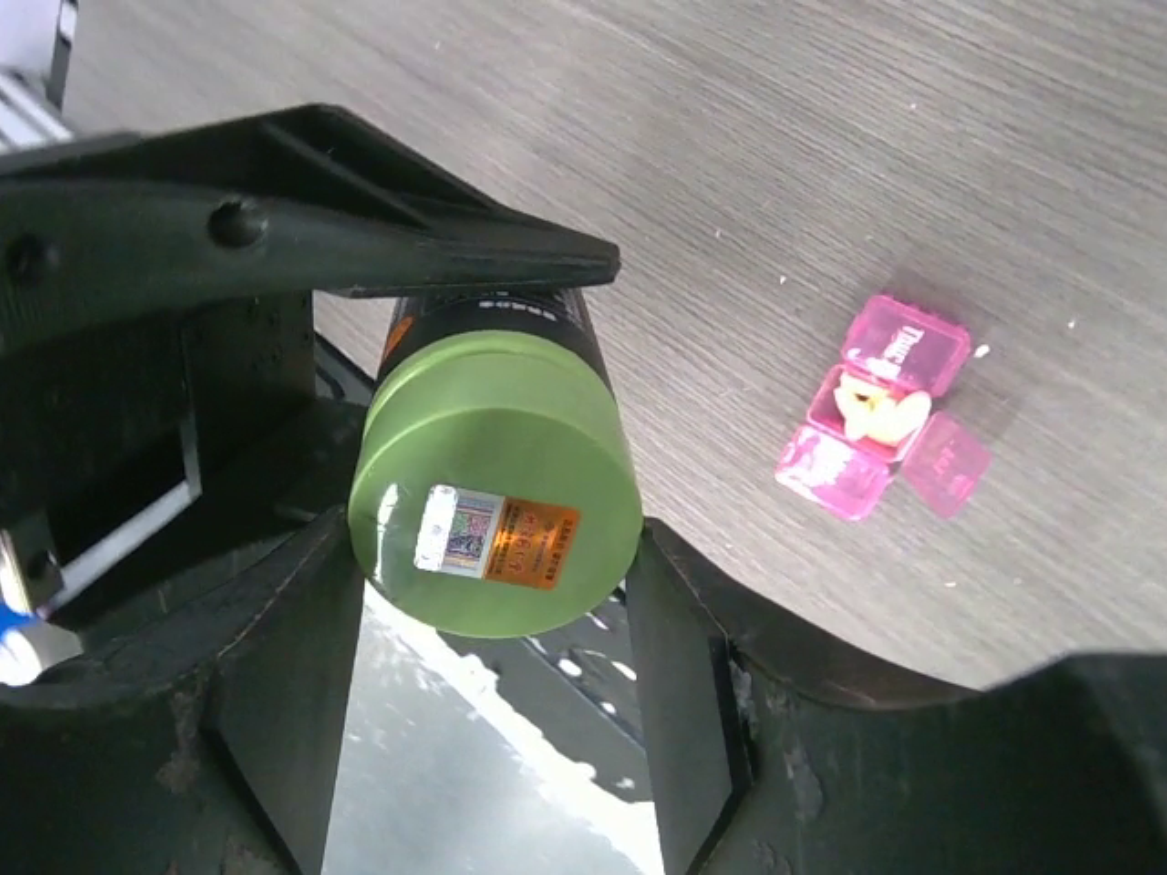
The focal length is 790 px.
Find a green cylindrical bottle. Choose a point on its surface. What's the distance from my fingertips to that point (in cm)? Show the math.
Where the fingertips would meet: at (491, 529), depth ≈ 14.9 cm
Green cylindrical bottle: at (495, 505), depth ≈ 12.8 cm
Ahead = object depth - fingertip depth = 12.8 - 14.9 = -2.1 cm
Right of the fingertips ≈ 0.1 cm
Down from the fingertips ≈ -0.6 cm
Straight-line distance = √(ahead² + right² + down²) = √((-2.1)² + 0.1² + (-0.6)²) = 2.2 cm
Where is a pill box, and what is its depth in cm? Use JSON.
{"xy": [908, 347], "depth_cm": 29.1}
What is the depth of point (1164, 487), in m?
0.278
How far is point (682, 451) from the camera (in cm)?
37.3
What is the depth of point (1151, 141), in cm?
25.9
